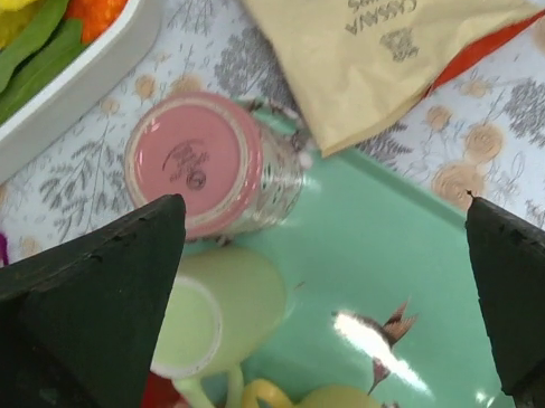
**Question:** On which side, left or right, of the fingers is the mint-green plastic tray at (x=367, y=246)?
**Answer:** Right.

**Question:** you're the gripper. is the handle at (x=255, y=388) less than 60 cm from your fingertips?
**Answer:** Yes.

**Question:** Is 20 cm more than the distance from the fingertips to the pink ghost-patterned cup?
**Answer:** Yes.

**Question:** The mint-green plastic tray is how far from the camera?
**Answer:** 36.8 cm.

